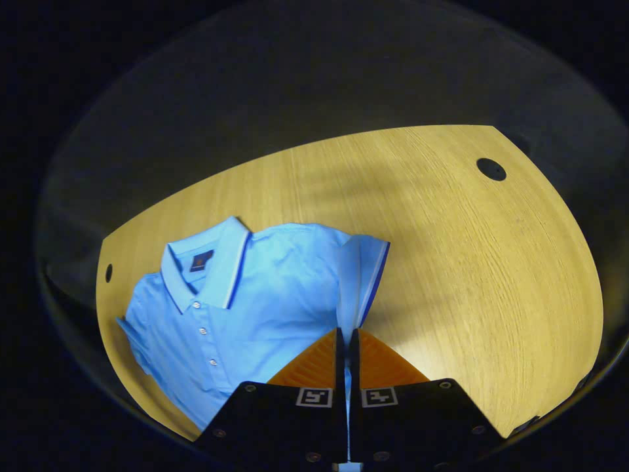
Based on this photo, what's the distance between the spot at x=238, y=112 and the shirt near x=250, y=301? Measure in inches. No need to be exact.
Somewhere around 11 in.

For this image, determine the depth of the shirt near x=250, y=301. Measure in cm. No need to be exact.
It's 21 cm away.

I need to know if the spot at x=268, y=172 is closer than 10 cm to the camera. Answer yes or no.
No

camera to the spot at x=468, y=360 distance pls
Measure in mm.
Its depth is about 123 mm.

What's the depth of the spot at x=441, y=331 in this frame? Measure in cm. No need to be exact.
The spot at x=441, y=331 sits about 15 cm away.

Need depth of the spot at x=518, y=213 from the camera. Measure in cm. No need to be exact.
Approximately 17 cm.

